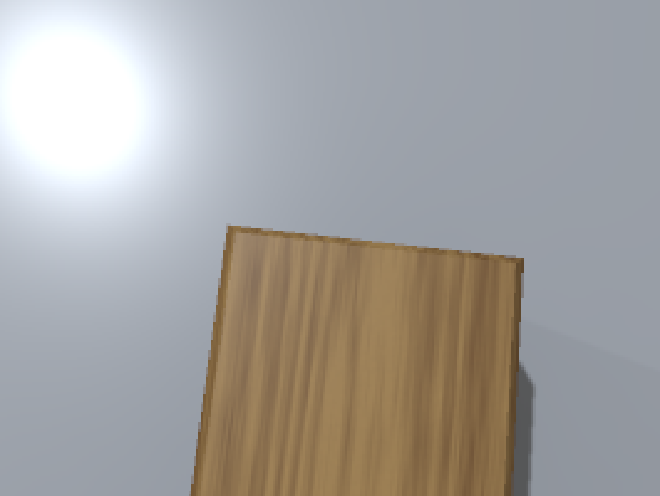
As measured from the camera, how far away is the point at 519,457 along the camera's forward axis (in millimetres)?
160

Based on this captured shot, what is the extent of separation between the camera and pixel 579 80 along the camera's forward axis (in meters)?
0.178

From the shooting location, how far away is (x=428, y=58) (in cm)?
17.8

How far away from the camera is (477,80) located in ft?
0.581

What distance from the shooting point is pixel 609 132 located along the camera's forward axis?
0.176m

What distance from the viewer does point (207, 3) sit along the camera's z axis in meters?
0.179

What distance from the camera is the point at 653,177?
174mm

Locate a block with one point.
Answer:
(351,482)

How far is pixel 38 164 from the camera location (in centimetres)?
16.9
